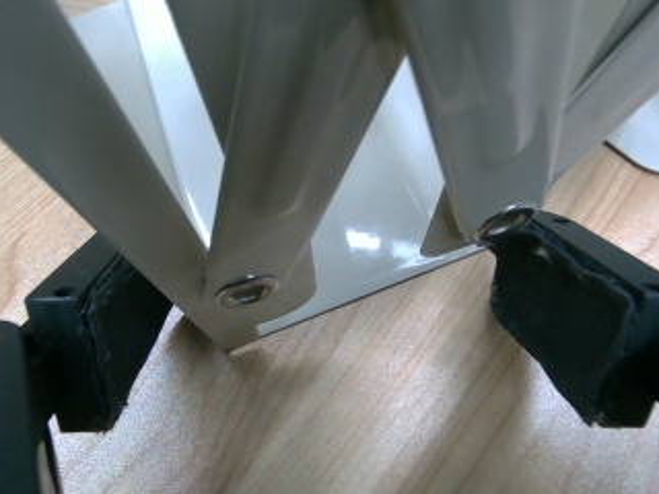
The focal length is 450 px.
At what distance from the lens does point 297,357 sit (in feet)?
0.33

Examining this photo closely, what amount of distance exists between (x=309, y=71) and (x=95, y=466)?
0.09 metres

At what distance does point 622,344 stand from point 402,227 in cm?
5.6

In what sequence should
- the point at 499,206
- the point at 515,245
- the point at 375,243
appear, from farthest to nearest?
the point at 375,243 > the point at 515,245 > the point at 499,206

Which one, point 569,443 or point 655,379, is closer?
point 655,379

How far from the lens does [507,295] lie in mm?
93

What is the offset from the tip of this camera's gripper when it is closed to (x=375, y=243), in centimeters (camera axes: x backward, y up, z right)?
(0.1, 0.7, 0.8)

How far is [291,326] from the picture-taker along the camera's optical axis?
0.10 m

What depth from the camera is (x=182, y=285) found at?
0.07 metres

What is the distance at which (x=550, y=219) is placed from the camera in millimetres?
86

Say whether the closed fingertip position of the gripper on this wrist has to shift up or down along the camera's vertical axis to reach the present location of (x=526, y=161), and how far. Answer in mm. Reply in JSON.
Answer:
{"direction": "up", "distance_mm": 17}

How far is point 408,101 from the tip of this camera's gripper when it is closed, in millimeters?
50

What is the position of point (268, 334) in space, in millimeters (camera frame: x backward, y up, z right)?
(-102, -20, -14)

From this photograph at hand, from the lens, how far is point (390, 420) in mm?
94

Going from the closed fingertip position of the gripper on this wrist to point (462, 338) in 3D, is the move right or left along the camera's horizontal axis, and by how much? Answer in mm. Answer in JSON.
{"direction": "right", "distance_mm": 26}

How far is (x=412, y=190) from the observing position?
0.12 m

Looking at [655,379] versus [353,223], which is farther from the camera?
[353,223]

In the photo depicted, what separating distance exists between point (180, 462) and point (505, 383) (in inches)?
2.78

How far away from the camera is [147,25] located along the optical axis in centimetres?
13.9

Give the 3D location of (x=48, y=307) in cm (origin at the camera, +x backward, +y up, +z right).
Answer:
(-6.1, -0.9, -4.0)

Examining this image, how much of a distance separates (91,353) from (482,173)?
0.199 ft

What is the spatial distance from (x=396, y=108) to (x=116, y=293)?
87 mm

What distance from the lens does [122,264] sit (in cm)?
7.3

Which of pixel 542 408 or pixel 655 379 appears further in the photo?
pixel 542 408

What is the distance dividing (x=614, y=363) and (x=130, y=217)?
7.2 cm

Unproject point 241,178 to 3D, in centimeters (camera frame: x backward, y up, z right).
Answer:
(-5.0, 0.8, -1.0)

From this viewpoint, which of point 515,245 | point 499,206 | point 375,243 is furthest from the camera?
point 375,243
